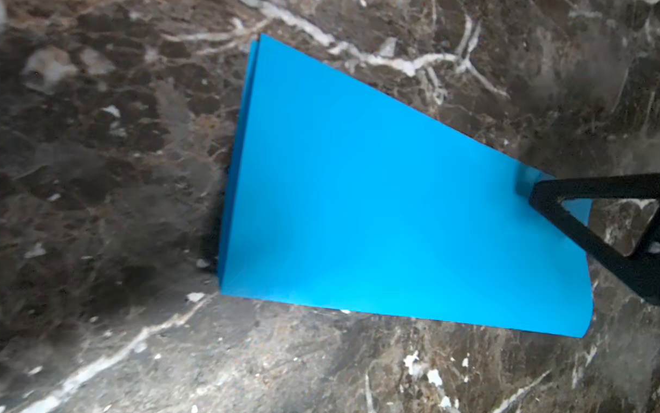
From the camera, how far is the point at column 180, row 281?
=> 13.9 cm or so.
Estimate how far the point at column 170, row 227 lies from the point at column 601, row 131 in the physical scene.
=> My estimate is 35.1 cm.
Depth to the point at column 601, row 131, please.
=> The point at column 601, row 131 sits about 34.2 cm away.
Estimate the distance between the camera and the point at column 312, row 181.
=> 17.4 cm.
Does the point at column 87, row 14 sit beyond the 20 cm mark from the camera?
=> No.
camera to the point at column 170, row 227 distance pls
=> About 13.8 cm.
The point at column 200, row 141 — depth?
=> It's roughly 14.5 cm from the lens.
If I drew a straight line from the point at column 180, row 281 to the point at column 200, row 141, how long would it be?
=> They're about 5.4 cm apart.
